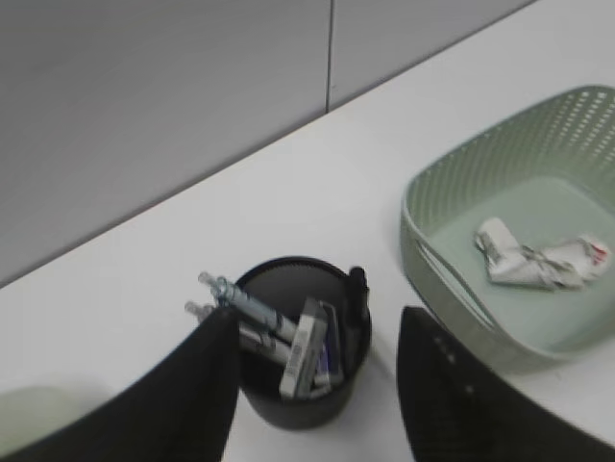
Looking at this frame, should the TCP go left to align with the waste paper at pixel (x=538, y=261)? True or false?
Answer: False.
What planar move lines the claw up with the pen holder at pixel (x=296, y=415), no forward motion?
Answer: 0.9 cm to the left, then 10.7 cm down.
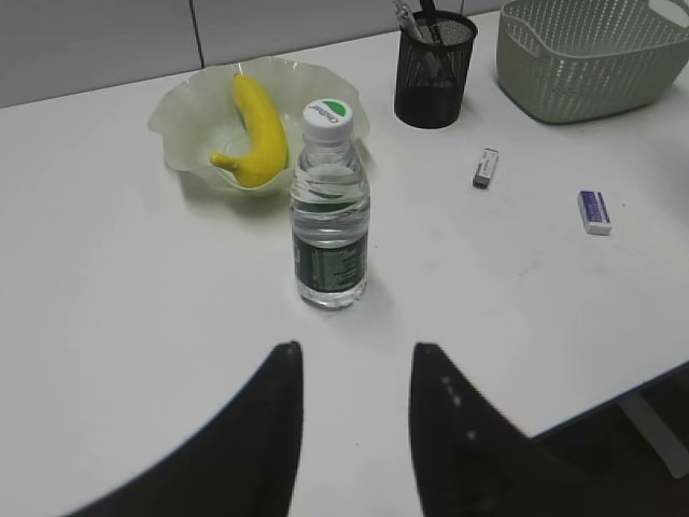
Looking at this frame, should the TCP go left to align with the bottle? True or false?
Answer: True.
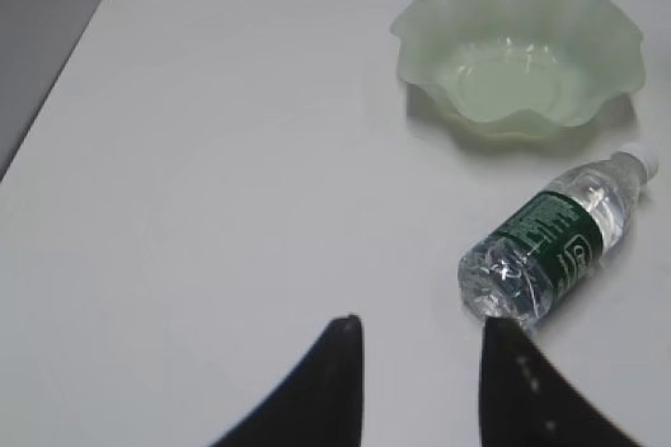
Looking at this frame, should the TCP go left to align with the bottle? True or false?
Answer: False.
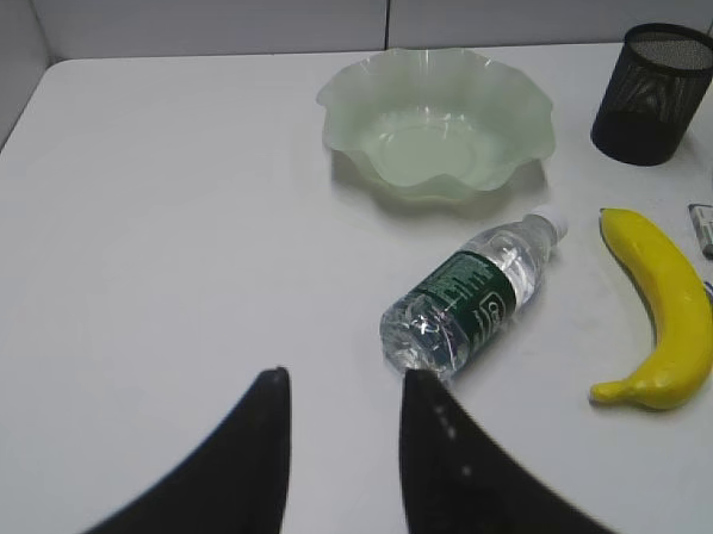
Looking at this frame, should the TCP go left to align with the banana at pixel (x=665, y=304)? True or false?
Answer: False.
